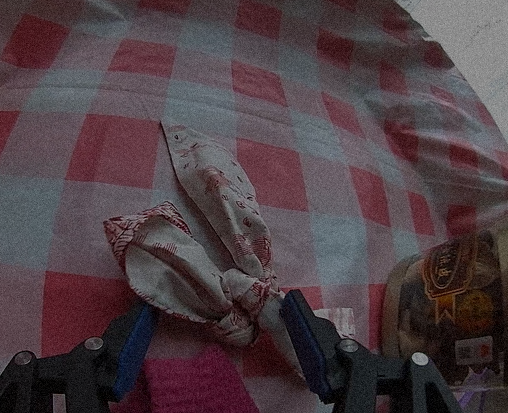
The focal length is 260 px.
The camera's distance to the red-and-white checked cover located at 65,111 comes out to 14.0 cm.
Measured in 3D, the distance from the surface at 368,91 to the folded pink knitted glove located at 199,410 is 39.4 cm.
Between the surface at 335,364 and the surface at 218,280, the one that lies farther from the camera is the surface at 218,280.
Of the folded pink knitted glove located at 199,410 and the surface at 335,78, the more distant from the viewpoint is the surface at 335,78.
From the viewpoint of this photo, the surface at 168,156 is 16.1 cm away.
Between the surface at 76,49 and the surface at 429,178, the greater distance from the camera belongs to the surface at 429,178.
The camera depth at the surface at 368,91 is 32.2 cm.
